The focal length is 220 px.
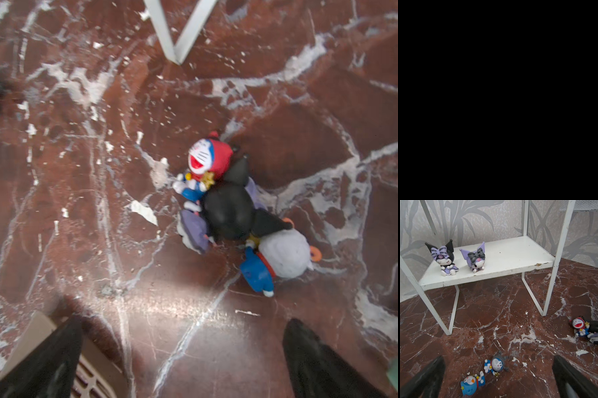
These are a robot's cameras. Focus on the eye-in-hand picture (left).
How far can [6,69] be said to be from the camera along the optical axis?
0.204m

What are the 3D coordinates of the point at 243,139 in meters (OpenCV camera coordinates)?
(0.033, -0.042, 0.174)

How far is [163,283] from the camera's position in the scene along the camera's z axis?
0.176 metres

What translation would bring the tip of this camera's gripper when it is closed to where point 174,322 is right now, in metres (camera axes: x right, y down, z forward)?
(-0.010, 0.039, 0.080)

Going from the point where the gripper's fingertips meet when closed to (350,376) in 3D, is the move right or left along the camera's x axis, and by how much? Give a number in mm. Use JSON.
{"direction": "right", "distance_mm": 51}

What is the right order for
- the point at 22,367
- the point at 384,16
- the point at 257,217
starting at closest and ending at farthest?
the point at 22,367, the point at 257,217, the point at 384,16

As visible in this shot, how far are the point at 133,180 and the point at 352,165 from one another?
0.527 ft

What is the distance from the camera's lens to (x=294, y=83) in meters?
0.172

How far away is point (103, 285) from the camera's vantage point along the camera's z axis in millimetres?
182

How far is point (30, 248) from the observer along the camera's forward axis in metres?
0.192

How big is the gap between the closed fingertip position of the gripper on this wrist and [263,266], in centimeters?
7.4

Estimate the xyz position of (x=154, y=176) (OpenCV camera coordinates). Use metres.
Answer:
(-0.037, -0.017, 0.181)

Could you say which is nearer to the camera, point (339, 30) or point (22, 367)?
point (22, 367)

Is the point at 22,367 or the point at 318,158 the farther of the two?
the point at 318,158

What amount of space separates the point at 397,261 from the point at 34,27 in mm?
349

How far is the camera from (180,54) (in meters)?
0.181

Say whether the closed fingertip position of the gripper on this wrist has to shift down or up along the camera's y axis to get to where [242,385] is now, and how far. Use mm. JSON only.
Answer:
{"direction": "down", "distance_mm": 75}

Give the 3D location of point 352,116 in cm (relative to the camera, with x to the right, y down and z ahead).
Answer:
(10.5, -5.3, 16.6)

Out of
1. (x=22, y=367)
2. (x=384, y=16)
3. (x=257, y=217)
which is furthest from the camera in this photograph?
(x=384, y=16)

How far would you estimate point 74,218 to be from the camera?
18.8cm

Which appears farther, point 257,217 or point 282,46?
point 282,46

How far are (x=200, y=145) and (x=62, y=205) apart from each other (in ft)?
0.439

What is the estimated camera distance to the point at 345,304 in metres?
0.160

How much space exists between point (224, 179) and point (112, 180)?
0.097 m

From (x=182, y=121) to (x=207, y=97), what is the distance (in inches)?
1.03

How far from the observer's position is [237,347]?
16.7 centimetres

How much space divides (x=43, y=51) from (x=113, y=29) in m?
0.072
